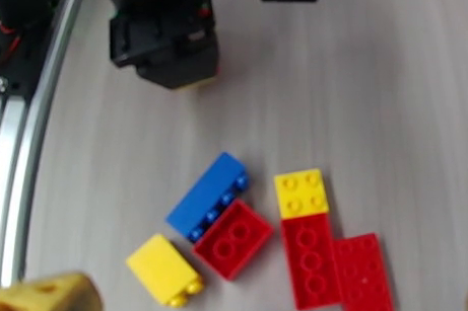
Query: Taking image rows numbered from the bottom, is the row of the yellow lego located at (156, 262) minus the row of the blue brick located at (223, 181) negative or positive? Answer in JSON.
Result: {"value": "negative"}
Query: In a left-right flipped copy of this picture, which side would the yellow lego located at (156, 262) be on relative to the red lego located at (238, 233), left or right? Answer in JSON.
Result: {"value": "right"}
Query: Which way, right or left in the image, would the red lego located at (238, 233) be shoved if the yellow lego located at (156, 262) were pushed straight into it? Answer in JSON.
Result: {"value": "right"}
